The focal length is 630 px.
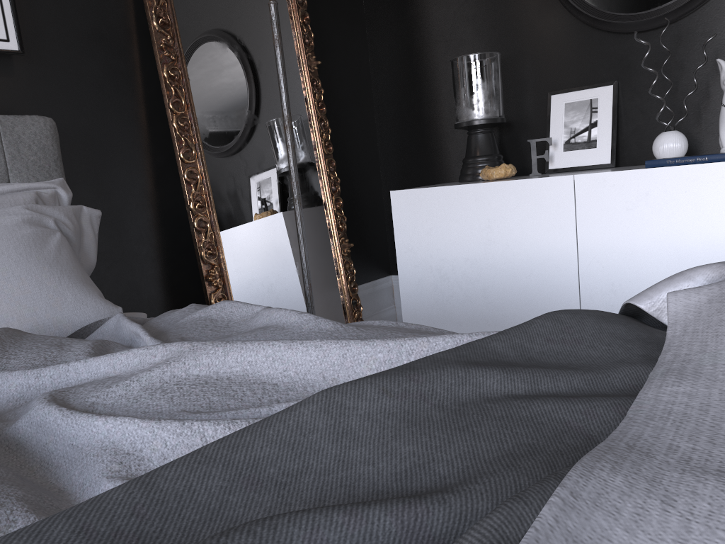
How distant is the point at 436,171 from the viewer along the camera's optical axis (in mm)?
3695

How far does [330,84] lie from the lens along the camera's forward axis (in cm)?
356

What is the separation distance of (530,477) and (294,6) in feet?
10.4

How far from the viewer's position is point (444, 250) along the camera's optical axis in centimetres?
300

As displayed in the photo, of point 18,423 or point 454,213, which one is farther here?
point 454,213

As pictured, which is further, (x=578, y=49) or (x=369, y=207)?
(x=369, y=207)

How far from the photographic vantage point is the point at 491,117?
3.15 meters

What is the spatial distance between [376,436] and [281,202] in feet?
8.45

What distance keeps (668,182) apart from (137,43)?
2.19m

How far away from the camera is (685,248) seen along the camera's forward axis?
2.35 meters

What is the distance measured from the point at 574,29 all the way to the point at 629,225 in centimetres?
118

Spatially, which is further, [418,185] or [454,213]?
[418,185]

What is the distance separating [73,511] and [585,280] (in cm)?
242

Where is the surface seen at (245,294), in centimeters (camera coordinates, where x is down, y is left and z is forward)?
(4, 54, 288)

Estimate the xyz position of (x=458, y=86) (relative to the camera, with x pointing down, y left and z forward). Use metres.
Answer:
(-1.01, -0.49, 3.18)

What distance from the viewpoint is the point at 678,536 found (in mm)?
412

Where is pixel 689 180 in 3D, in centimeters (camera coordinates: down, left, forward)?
(-38, -120, 229)

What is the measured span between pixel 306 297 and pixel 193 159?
80 cm

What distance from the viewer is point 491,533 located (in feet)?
1.26

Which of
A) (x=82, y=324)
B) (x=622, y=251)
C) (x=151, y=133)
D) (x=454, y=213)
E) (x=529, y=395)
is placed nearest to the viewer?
(x=529, y=395)

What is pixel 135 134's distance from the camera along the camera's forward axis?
8.60 feet

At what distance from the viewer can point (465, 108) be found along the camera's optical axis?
3175 millimetres

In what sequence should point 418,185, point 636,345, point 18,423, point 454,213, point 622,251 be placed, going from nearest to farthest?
1. point 18,423
2. point 636,345
3. point 622,251
4. point 454,213
5. point 418,185
